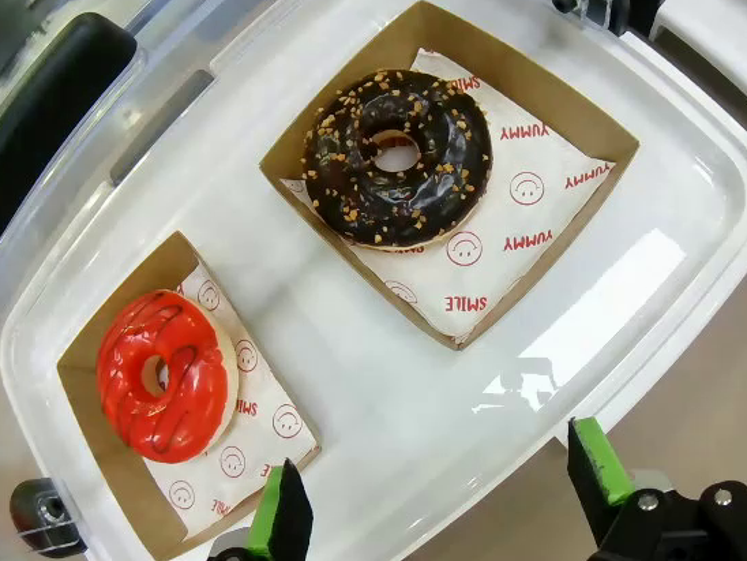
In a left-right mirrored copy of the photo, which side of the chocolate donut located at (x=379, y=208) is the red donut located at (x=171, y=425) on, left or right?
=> Right.
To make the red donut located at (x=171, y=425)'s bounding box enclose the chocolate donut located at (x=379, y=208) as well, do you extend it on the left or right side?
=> Right.
